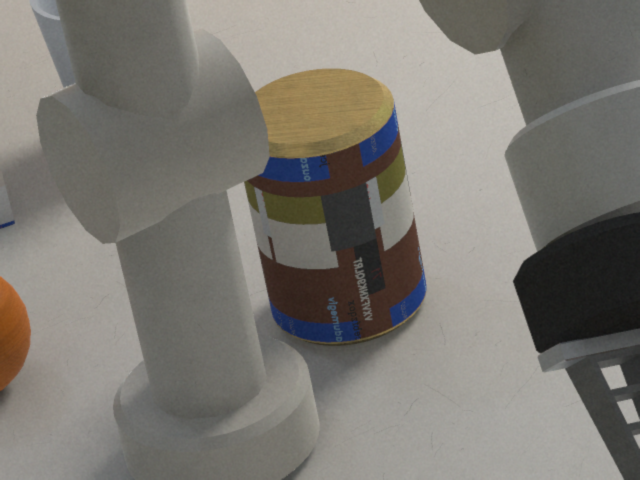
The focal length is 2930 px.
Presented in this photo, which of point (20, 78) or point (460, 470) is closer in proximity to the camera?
point (460, 470)

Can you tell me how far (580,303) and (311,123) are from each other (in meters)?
0.408

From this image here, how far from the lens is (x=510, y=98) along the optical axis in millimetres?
1517

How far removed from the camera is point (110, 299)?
1419 mm

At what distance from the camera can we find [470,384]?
131.0 cm

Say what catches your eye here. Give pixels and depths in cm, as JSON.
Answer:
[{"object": "can", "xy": [335, 209], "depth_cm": 130.8}]

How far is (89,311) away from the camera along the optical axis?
1413mm

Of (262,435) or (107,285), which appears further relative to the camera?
(107,285)

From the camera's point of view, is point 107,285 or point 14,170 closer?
point 107,285

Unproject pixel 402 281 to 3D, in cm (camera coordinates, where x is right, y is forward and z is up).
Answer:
(3.8, 134.4, -1.9)

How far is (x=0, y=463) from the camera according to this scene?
131.9cm

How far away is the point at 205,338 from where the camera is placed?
124.1 cm

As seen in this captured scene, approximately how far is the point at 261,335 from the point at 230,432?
0.071 metres

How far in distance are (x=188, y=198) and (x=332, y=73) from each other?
16.4 cm

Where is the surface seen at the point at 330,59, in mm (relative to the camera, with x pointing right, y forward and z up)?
(6, 1585, 98)

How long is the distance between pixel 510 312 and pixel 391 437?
4.02 inches

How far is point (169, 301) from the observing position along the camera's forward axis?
123.0cm

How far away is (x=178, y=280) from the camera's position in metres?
1.224
